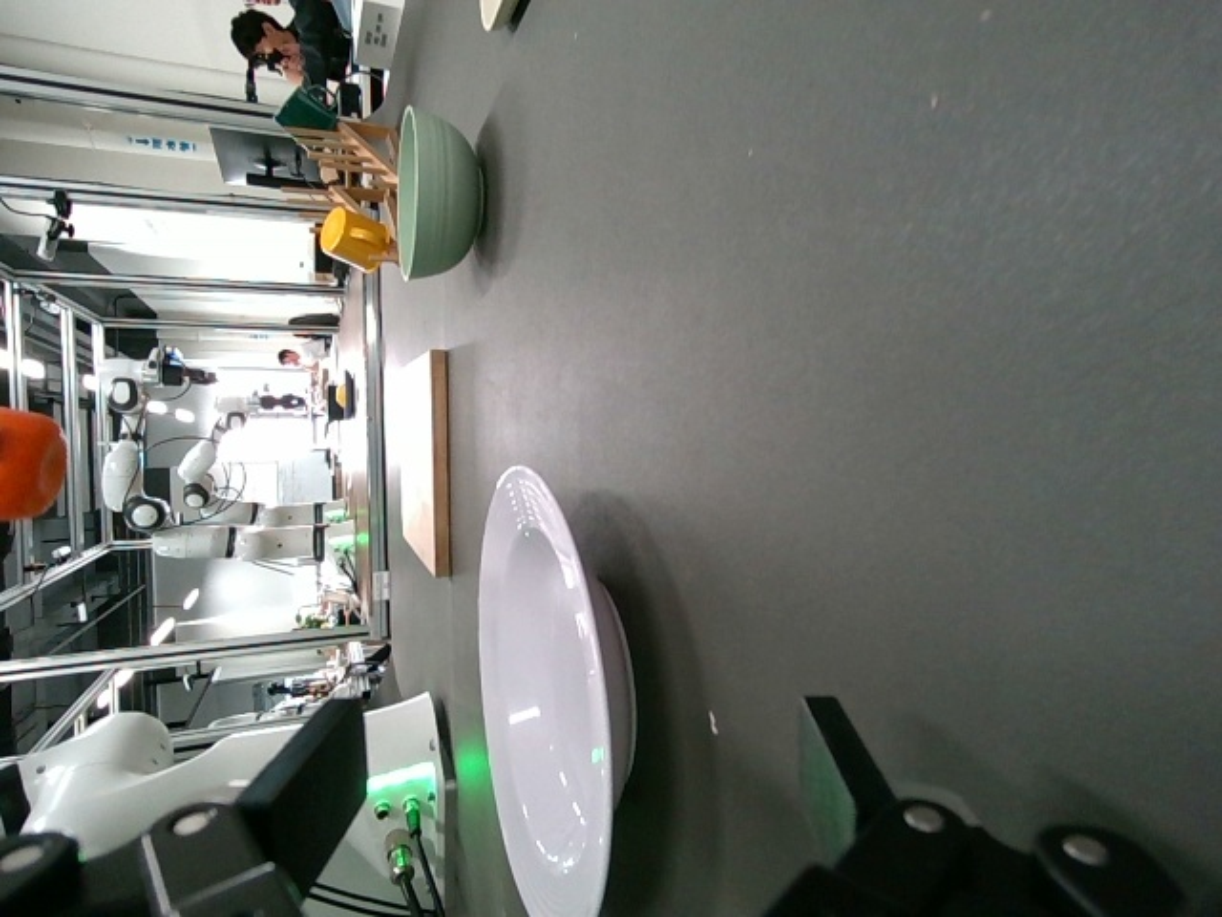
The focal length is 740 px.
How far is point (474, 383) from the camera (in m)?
0.63
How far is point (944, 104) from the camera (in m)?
0.16
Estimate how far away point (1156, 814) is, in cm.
12.3
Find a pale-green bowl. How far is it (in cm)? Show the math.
Position in the image: (440, 170)
Edge pixels: (440, 119), (440, 272)
Size in the image = 272 - 119 = 153 px
True size ≈ 11.2 cm
Depth = focal length × true size / size in the image = 740 × 11.2 / 153 = 54.2 cm
